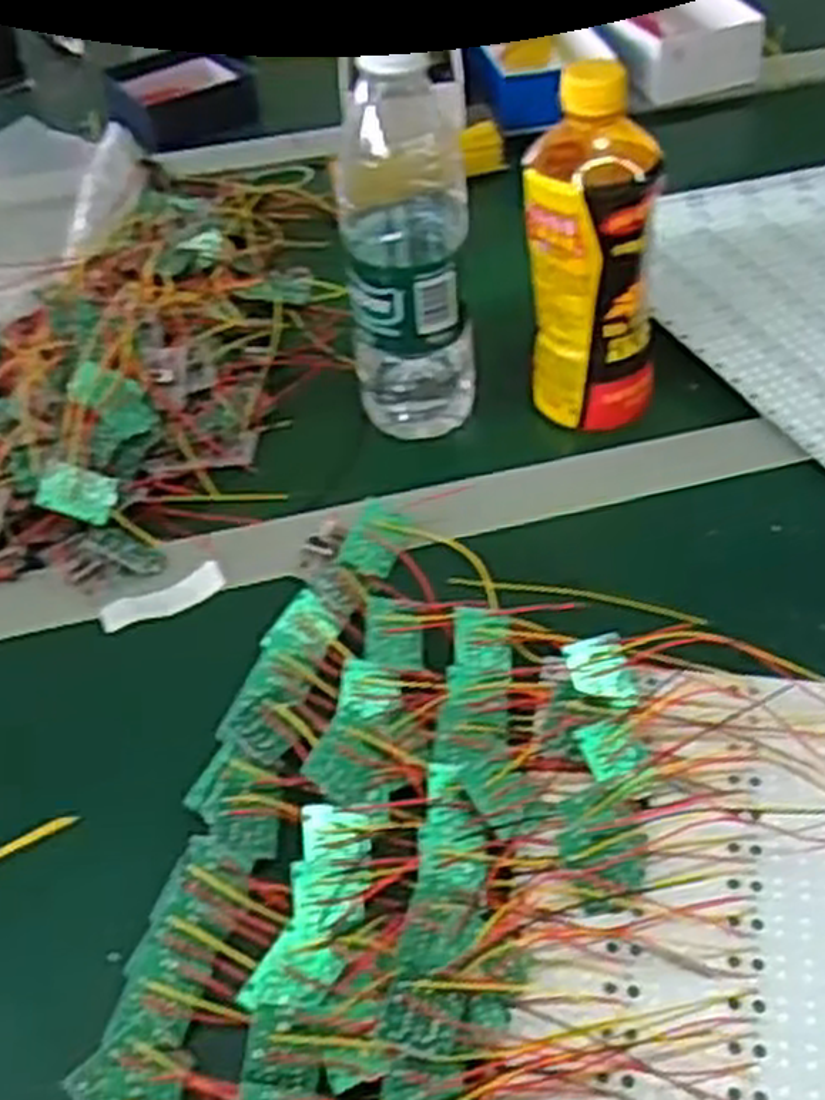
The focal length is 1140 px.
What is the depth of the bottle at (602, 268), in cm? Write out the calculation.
Edges: (593, 58), (593, 433)
True size ≈ 19.5 cm
Size in pixels = 433 − 58 = 375 px
Depth = focal length × true size ÷ size in pixels = 1140 × 19.5 ÷ 375 = 59.3 cm
